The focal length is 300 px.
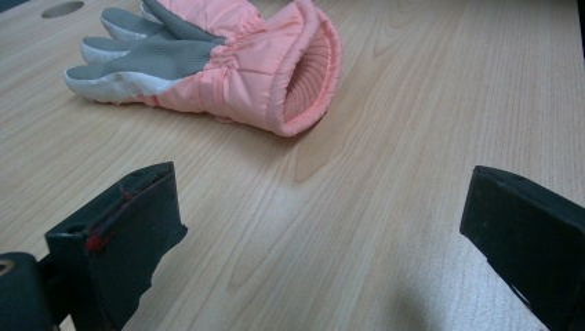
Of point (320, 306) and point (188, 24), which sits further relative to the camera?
point (188, 24)

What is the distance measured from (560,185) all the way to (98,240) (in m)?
0.18

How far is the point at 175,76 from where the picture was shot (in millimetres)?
189

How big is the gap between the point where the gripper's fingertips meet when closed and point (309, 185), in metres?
0.04

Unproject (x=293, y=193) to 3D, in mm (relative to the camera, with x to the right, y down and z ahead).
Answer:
(0, 14, 150)

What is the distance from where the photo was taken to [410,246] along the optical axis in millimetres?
126

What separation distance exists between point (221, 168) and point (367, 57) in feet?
0.46

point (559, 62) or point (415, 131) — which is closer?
point (415, 131)

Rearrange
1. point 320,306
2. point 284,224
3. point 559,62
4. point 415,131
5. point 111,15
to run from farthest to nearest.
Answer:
point 111,15 > point 559,62 > point 415,131 > point 284,224 > point 320,306

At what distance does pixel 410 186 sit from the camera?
0.477 ft

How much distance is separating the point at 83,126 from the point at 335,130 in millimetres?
173

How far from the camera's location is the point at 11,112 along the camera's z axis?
227 millimetres

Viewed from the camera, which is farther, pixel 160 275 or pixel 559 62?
pixel 559 62

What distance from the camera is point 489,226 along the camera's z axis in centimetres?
8.0

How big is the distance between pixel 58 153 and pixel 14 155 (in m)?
0.03

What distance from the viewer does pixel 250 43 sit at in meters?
0.17

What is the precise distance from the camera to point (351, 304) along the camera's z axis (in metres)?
0.11

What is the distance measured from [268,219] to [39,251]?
0.11 m

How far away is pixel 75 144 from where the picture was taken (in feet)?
0.64

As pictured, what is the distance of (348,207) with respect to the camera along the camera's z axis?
14.2cm

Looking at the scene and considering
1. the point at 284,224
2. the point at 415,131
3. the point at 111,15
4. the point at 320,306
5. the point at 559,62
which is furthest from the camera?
the point at 111,15

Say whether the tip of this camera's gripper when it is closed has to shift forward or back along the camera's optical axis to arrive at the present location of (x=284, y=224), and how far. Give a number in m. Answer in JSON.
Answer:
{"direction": "forward", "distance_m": 0.026}

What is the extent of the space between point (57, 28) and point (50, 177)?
0.25 meters

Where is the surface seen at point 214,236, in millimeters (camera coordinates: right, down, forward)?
(-36, 33, 139)

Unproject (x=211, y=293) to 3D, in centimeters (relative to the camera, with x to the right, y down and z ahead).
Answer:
(-3.3, 5.2, 12.2)

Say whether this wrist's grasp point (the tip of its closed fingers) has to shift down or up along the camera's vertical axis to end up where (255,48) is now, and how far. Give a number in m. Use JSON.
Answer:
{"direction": "up", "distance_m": 0.070}

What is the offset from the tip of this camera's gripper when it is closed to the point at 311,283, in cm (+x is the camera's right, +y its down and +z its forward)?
(-0.2, 4.0, 0.7)
